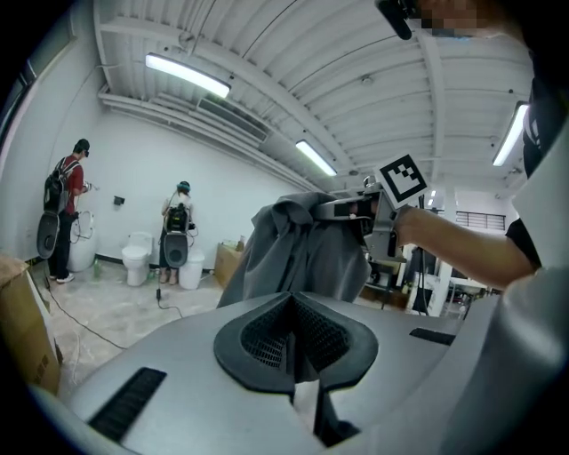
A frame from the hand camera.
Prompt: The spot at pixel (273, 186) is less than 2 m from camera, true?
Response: no

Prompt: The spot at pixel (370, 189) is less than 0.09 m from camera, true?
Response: no

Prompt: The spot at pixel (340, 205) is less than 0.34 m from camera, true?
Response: yes

